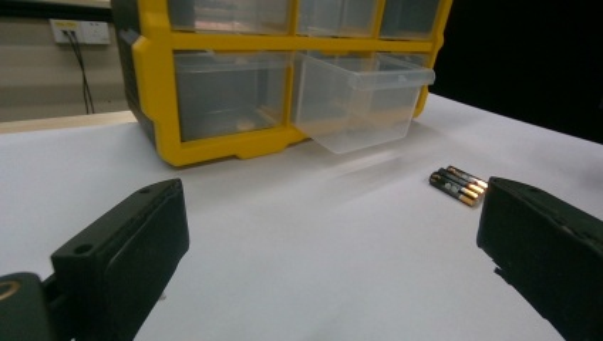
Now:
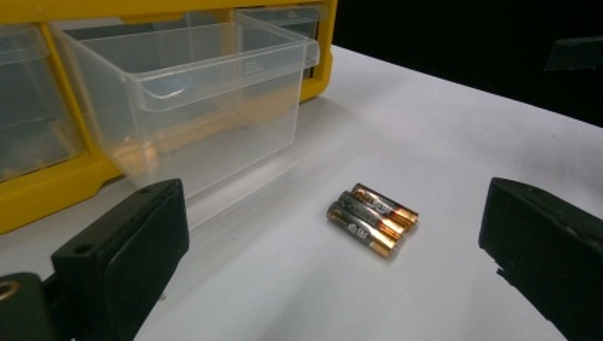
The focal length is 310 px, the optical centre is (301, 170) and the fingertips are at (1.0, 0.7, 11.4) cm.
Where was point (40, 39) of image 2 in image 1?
[287, 58]
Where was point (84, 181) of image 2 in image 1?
[275, 141]
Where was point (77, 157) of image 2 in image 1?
[275, 126]
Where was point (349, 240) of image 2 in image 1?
[444, 194]
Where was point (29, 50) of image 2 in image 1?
[277, 63]
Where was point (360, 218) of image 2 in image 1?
[453, 181]
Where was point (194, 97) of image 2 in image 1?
[377, 86]
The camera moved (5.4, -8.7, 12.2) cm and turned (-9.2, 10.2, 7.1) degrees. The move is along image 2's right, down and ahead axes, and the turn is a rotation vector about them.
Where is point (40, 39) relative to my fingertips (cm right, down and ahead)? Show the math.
In image 1: (287, 58)
Lens distortion: small
With the camera's turn undone = (287, 58) rotated by (9.2, -10.2, -7.1) degrees = (209, 0)
Parallax in x = 209 − 40 = 169 px
Pixels from centre = 209 − 301 = -92 px
Depth = (focal length × move right − pixels from centre × move ahead) ÷ parallax = (310 × 5.4 − (-92) × 12.2) ÷ 169 = (1674 − (-1122.4)) ÷ 169 = 2796.4 ÷ 169 = 16.5 cm
Right of the camera ≈ -14.0 cm
Down from the camera ≈ -7.1 cm
From the fingertips = (right, down, depth) − fingertips = (-14.0, -7.1, 16.5) − (1.0, 0.7, 11.4) = (-15.0, -7.8, 5.1) cm
Between the fingers? no
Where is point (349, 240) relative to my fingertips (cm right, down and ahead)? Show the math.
In image 1: (444, 194)
Lens distortion: small
With the camera's turn undone = (444, 194) rotated by (9.2, -10.2, -7.1) degrees = (381, 131)
Parallax in y = 131 − 240 = -109 px
Pixels from centre = 131 − 170 = -39 px
Depth = (focal length × move down − pixels from centre × move ahead) ÷ parallax = (310 × (-8.7) − (-39) × 12.2) ÷ (-109) = (-2697 − (-475.8)) ÷ (-109) = -2221.2 ÷ (-109) = 20.4 cm
Right of the camera = (x − centre x) × depth ÷ focal length = (349 − 301) × 20.4 ÷ 310 = 3.2 cm
Down from the camera = (y − centre y) × depth ÷ focal length = (240 − 170) × 20.4 ÷ 310 = 4.6 cm
From the fingertips = (right, down, depth) − fingertips = (3.2, 4.6, 20.4) − (1.0, 0.7, 11.4) = (2.2, 3.9, 9.0) cm
Between the fingers? no
